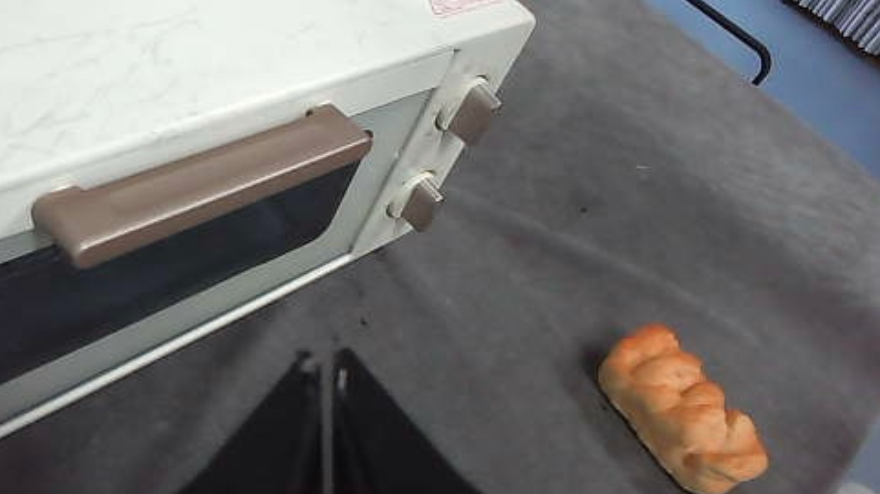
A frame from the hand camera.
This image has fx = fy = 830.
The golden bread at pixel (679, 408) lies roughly 44.8 centimetres from the fingertips.
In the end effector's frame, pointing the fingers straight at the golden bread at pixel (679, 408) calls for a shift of 21.0 centimetres to the right and 23.6 centimetres down.
